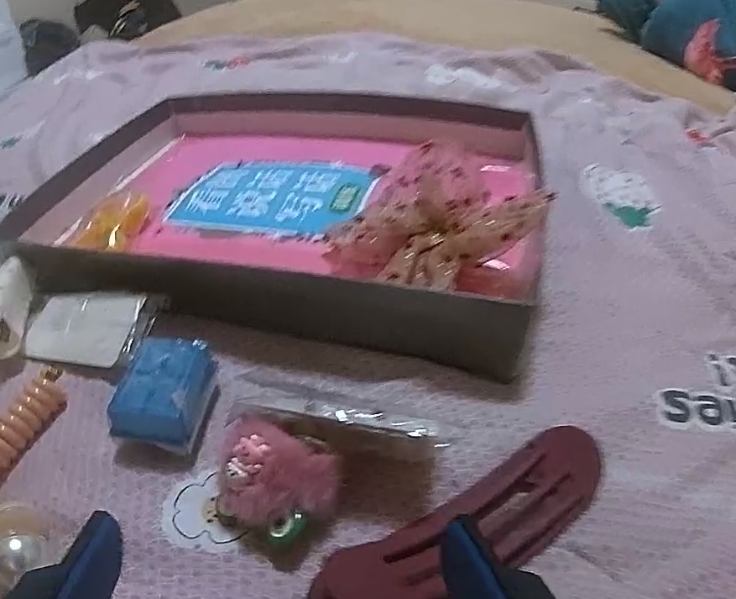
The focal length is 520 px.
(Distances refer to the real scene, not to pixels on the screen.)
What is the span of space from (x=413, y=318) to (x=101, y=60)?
0.797 m

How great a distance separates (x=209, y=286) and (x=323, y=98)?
23.0 centimetres

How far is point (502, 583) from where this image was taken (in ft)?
0.276

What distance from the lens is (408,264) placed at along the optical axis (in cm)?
23.4

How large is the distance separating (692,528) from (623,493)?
0.031 meters

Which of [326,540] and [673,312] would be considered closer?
[326,540]

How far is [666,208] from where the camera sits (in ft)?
0.992

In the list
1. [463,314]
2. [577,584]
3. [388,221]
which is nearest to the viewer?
[577,584]

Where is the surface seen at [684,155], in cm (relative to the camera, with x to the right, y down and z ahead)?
(27.7, -13.5, 37.5)

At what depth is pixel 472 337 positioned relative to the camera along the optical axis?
0.653 ft

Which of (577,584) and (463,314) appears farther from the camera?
(463,314)

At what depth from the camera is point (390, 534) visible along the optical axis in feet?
0.493

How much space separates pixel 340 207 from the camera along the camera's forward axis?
307mm

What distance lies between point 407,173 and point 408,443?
16.3 centimetres

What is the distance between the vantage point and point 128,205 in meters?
0.295

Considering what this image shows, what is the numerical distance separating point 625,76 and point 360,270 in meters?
0.681

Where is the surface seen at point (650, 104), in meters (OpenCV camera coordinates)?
(0.332, -0.236, 0.503)

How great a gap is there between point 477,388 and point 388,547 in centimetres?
8.5

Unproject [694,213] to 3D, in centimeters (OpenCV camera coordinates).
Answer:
(22.6, -6.8, 30.1)

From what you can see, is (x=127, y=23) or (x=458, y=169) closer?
(x=458, y=169)

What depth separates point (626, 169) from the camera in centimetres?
34.4

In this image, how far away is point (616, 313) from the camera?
232mm

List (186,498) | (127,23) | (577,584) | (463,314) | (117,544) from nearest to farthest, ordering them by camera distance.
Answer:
1. (117,544)
2. (577,584)
3. (186,498)
4. (463,314)
5. (127,23)
